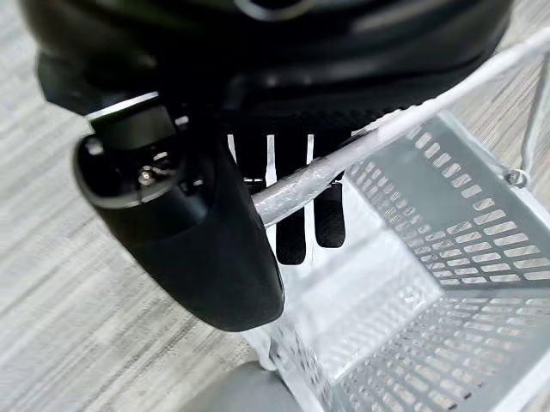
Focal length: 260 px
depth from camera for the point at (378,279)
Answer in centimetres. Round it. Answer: about 43 centimetres
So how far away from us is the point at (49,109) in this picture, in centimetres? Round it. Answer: about 77 centimetres
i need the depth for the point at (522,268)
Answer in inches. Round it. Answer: about 11 inches
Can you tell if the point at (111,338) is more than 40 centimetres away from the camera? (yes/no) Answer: yes
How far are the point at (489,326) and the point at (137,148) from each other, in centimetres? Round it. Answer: about 38 centimetres
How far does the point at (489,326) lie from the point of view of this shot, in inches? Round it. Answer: about 11 inches
